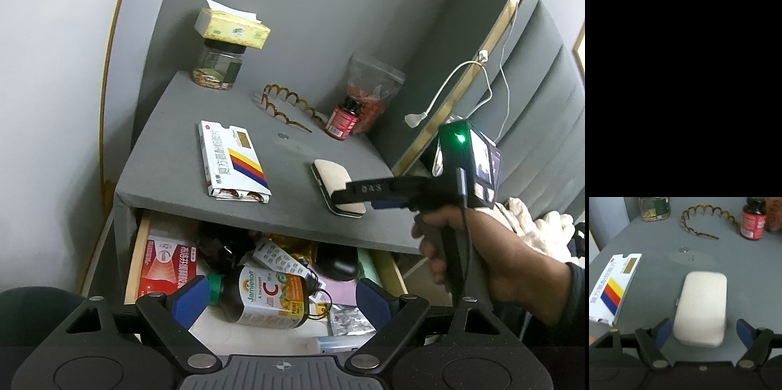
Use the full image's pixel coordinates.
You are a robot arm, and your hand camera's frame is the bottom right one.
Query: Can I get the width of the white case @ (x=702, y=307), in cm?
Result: Somewhere near 6.2 centimeters.
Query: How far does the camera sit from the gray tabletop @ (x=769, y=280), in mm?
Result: Roughly 242 millimeters.
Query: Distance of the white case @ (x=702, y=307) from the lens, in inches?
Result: I'd estimate 7.1 inches.
